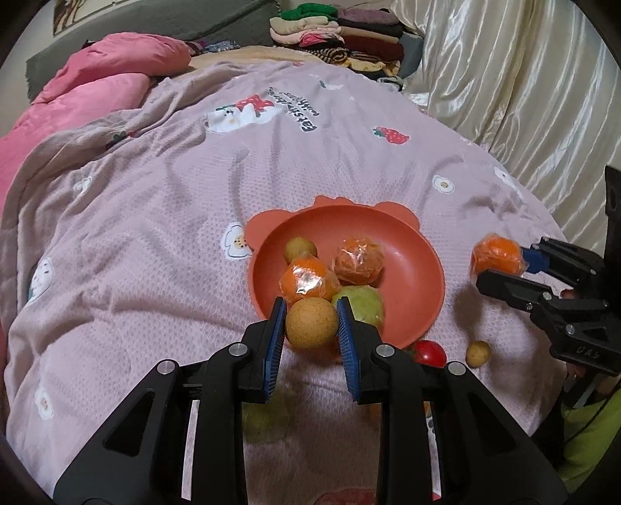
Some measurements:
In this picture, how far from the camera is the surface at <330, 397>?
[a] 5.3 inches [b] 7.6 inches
a
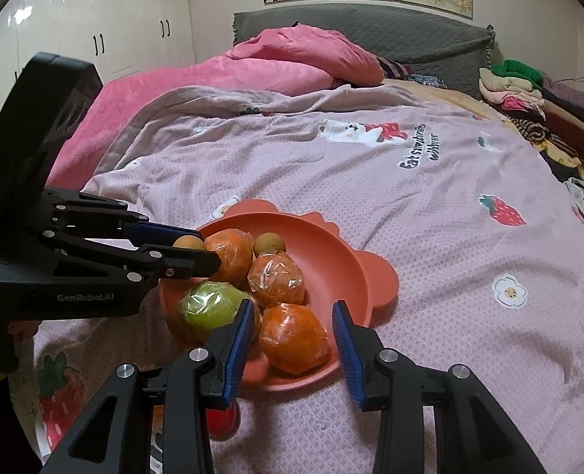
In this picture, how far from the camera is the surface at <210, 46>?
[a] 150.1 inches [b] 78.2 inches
b
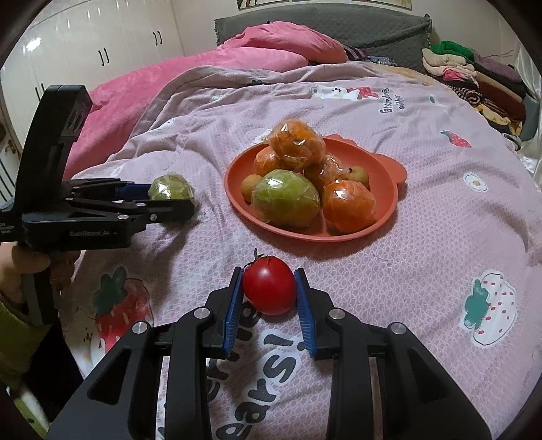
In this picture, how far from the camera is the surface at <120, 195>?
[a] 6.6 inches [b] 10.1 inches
a
